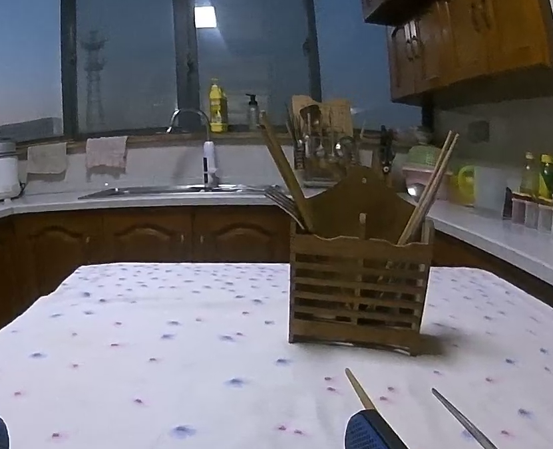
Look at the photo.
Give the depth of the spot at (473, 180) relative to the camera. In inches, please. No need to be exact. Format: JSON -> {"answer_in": 49}
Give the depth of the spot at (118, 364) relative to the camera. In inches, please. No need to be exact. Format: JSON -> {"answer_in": 13}
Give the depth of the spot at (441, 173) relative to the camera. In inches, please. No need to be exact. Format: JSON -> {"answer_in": 17}
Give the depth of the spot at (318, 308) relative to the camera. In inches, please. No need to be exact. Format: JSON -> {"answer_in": 16}
